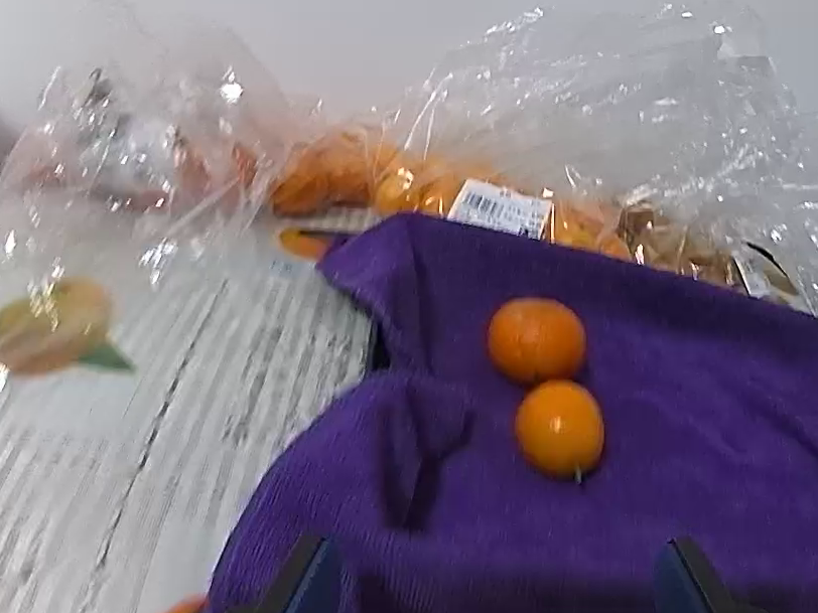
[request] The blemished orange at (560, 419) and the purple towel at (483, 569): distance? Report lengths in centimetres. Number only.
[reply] 8.0
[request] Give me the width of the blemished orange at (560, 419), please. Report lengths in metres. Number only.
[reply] 0.031
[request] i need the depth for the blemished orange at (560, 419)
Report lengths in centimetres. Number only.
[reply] 21.2
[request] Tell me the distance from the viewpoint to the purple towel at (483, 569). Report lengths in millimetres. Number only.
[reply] 143
